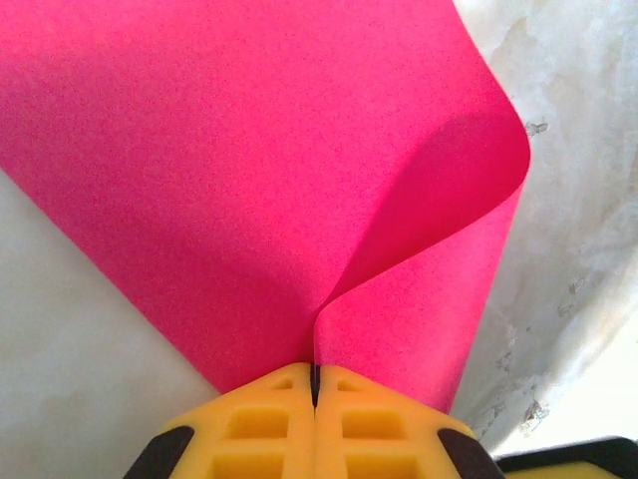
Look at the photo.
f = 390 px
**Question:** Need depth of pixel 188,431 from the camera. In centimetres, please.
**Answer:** Around 6.3 centimetres.

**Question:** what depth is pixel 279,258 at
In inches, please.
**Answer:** Roughly 3.4 inches.

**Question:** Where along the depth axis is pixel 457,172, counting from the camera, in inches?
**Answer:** Its depth is about 4.2 inches.

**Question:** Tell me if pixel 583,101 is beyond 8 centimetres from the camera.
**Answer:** yes

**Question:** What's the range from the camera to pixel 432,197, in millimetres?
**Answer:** I'd say 103 millimetres.

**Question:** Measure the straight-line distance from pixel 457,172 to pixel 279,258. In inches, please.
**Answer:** roughly 2.2 inches

